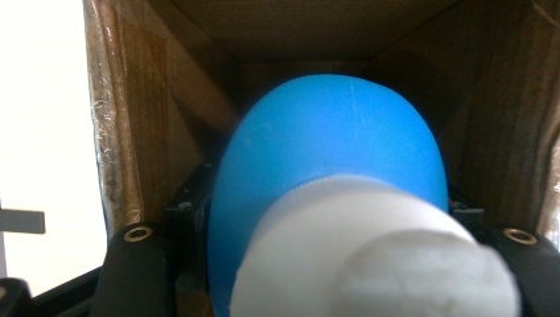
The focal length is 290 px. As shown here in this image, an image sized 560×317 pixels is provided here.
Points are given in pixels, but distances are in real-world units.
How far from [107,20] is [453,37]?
0.104 m

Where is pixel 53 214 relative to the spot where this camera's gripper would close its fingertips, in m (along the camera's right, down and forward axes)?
(-0.216, 0.043, 0.145)

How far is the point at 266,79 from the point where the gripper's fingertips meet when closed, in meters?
0.121

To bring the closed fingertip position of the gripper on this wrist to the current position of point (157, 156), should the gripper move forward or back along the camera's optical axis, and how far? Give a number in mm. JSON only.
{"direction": "back", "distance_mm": 39}

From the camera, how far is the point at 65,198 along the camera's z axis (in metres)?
0.256

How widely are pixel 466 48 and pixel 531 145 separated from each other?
0.040m

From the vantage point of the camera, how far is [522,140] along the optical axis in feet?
0.232

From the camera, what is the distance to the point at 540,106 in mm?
65

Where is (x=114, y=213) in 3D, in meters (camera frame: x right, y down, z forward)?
(-0.038, 0.013, 0.066)

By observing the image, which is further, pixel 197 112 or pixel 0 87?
pixel 0 87

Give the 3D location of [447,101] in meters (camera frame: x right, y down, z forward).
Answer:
(0.060, -0.021, 0.102)

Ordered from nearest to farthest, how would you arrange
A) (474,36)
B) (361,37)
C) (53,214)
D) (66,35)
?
(474,36)
(361,37)
(66,35)
(53,214)

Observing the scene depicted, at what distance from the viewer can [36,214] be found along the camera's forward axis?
259 millimetres

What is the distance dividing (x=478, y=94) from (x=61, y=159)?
0.302m

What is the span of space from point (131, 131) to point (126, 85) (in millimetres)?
10

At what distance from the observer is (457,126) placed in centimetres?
9.1

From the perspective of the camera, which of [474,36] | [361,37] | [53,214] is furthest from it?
[53,214]

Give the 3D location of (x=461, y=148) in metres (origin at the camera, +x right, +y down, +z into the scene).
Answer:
(0.056, -0.003, 0.087)

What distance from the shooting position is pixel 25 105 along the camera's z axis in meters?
0.244

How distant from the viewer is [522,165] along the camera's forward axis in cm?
7.1

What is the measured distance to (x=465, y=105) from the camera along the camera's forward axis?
0.092 metres

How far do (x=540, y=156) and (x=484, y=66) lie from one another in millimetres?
32

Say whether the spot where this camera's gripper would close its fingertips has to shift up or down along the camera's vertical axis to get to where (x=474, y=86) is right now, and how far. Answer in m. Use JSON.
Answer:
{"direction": "up", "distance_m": 0.030}

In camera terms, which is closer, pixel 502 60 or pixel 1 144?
pixel 502 60

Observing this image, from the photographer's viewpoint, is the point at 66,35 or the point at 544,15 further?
the point at 66,35

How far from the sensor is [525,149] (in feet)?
0.229

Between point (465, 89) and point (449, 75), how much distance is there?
1.1 centimetres
